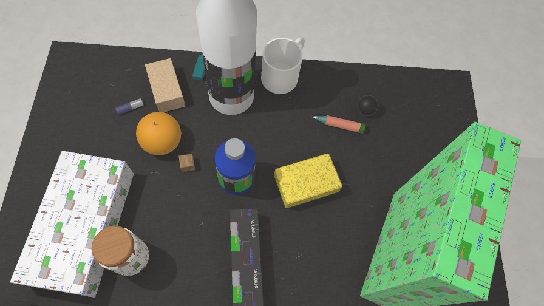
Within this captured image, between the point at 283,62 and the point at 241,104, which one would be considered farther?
the point at 283,62

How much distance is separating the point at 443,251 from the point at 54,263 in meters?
0.537

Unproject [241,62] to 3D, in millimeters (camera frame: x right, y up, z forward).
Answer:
(-48, 142, 647)

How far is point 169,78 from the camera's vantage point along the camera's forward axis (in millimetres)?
774

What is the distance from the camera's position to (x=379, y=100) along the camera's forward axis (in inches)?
32.63

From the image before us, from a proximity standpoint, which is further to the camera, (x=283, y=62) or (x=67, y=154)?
(x=283, y=62)

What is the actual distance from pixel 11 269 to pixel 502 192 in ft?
2.355

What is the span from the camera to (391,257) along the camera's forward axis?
594mm

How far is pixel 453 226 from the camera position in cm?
43.6

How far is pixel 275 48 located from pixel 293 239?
1.186 ft

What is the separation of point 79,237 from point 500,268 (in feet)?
2.279

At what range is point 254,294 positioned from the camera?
635 millimetres

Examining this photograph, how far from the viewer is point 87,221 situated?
0.640 m

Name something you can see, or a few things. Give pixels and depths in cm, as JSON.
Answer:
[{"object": "marker", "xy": [342, 123], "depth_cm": 78.4}, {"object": "sponge", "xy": [307, 181], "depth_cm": 71.6}, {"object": "jar", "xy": [119, 251], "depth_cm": 58.1}, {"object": "battery", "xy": [129, 106], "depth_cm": 77.5}]

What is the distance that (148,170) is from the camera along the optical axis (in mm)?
742

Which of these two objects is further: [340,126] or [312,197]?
[340,126]

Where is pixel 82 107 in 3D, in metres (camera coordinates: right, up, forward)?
(-0.358, 0.086, 0.783)

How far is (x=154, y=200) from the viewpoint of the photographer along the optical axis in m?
0.722
